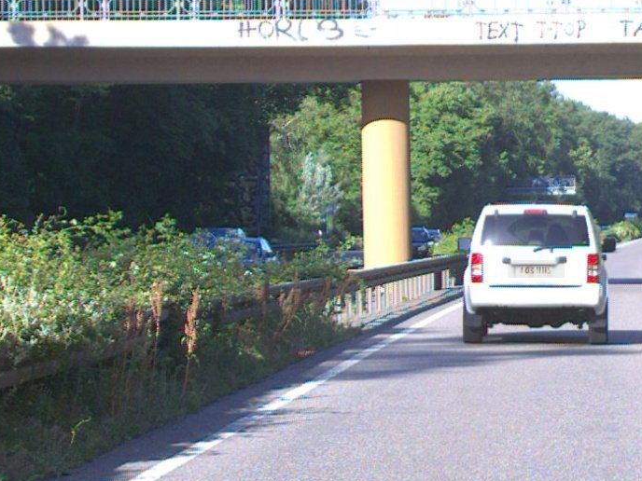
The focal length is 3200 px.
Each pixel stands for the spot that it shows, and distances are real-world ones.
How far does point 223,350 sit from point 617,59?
151 feet

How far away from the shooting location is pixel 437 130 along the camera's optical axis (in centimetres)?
7291

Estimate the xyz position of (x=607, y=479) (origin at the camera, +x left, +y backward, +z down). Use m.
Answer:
(-1.68, -18.76, 1.40)

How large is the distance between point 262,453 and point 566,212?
18861 mm

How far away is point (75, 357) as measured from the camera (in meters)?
21.2

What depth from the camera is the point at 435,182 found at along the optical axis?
7287 centimetres

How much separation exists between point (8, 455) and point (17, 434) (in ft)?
5.00

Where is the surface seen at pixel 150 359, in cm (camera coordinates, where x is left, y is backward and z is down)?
(123, -2332, 85)

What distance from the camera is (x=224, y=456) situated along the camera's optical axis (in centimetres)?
2047

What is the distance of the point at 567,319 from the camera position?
3955cm

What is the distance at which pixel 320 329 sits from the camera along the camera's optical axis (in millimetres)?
35623

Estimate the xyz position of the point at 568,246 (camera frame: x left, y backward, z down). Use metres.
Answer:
(-2.99, -38.58, 0.08)

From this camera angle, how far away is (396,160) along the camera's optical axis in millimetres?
72886

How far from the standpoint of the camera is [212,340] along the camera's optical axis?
2795 centimetres

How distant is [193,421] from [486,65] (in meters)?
48.4

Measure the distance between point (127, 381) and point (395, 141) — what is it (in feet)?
166

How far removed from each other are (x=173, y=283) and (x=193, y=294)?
131cm

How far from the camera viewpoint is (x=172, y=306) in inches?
943
